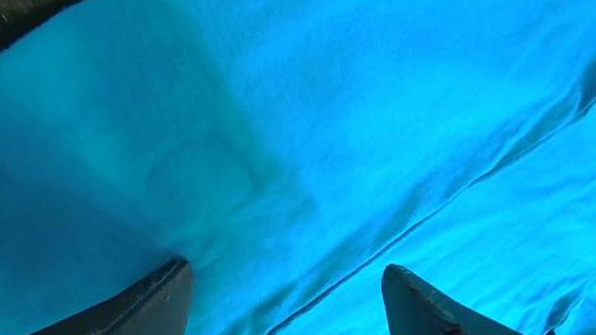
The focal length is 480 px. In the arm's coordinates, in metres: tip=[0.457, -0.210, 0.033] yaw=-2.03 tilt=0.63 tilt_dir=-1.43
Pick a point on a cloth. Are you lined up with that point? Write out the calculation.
Cloth: at (302, 107)
Going straight down, the gripper lands at: (255, 244)
Offset right in the image ~ 0.018 m
Offset up in the image ~ 0.045 m
Image right, in the arm's axes = (cos(yaw), sin(yaw)) = (cos(-2.03), sin(-2.03)) = (-0.443, -0.896)
Image up, in the arm's axes = (-sin(yaw), cos(yaw)) = (0.896, -0.443)
Move = offset right * image right + offset up * image up = 0.018 * (-0.443, -0.896) + 0.045 * (0.896, -0.443) = (0.032, -0.036) m
Goal = tip + move = (0.457, -0.210) + (0.032, -0.036) = (0.489, -0.246) m
Length of the move = sqrt(0.032**2 + (-0.036)**2) = 0.048 m
Lined up (within 0.02 m)? 0.048 >= 0.02, so no
